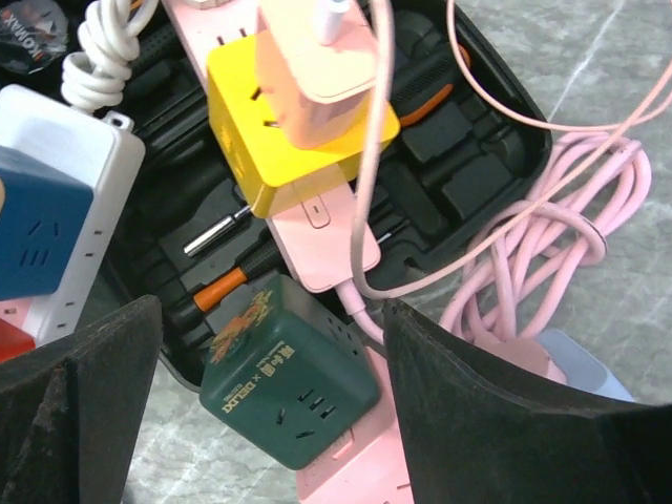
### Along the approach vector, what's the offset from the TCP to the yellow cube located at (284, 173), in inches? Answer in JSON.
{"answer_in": 2.0}

